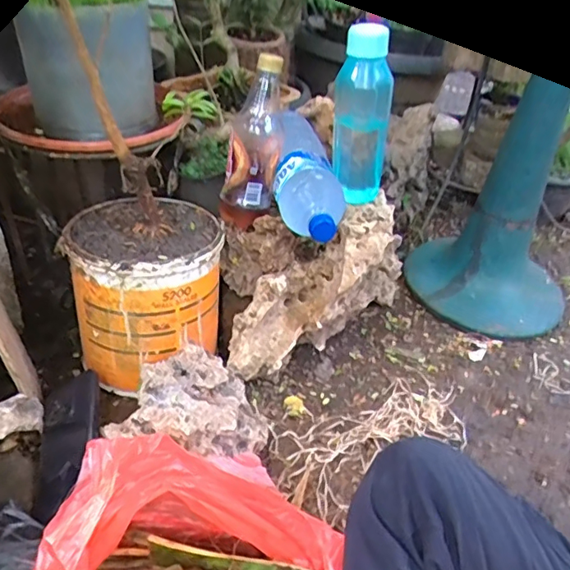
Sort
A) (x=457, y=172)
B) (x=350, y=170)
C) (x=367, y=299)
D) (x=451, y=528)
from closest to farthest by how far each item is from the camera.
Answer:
(x=451, y=528) < (x=350, y=170) < (x=367, y=299) < (x=457, y=172)

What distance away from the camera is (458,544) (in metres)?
0.403

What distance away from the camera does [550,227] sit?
132.7 cm

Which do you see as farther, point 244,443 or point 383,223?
point 383,223

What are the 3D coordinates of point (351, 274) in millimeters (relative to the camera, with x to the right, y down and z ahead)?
(83, -13, 655)

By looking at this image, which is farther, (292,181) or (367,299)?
(367,299)

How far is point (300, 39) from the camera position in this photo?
1418mm

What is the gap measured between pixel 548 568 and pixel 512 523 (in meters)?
0.037

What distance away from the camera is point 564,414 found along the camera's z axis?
77.6cm

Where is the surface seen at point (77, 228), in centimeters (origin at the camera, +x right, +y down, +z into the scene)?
(-24.5, -6.6, 62.5)

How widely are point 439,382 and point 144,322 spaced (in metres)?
0.442

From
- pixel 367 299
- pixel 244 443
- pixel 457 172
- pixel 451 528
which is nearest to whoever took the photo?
pixel 451 528

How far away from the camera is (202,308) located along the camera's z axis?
0.628 meters

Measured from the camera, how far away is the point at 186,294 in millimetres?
598

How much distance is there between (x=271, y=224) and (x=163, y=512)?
0.360m

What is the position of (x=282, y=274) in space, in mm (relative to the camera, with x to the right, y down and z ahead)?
(-3, -14, 698)

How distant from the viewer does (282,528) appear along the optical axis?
0.512m

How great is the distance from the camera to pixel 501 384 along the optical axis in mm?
802

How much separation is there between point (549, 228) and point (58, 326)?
114.5 centimetres

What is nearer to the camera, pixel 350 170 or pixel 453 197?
pixel 350 170

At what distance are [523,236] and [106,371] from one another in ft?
2.368

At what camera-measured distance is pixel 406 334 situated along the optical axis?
2.924 ft

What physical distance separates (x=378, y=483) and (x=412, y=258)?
0.795 meters
